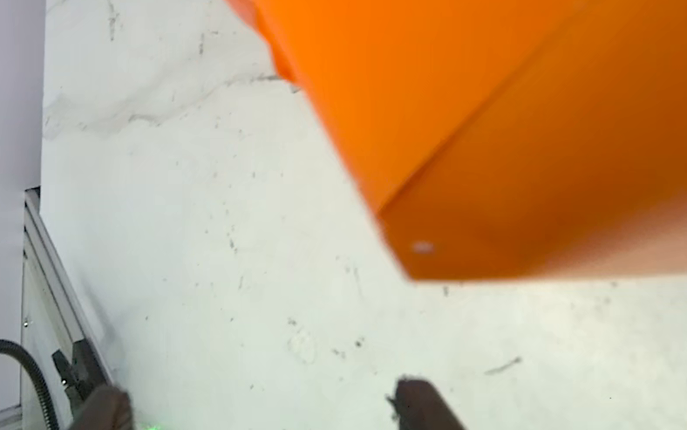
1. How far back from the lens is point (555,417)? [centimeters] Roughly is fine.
17 cm
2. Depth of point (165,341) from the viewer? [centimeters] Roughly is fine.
36 cm
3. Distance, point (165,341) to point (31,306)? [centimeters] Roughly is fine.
36 cm
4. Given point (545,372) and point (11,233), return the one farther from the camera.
point (11,233)
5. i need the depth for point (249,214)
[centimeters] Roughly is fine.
26 cm
